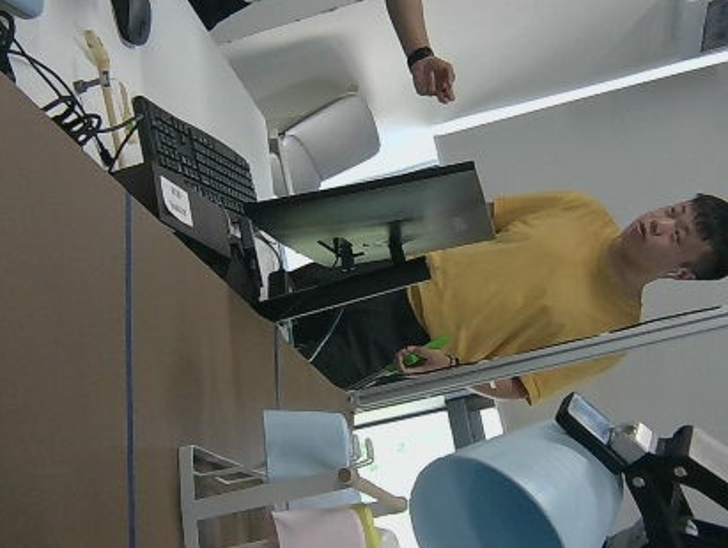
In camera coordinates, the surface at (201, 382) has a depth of 36.1 inches.
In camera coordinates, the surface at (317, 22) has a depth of 95.7 inches.
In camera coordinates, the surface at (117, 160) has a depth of 42.7 inches.
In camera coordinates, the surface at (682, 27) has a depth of 101.4 inches.
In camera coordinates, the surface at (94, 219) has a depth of 30.5 inches.
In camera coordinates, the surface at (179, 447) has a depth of 32.6 inches.
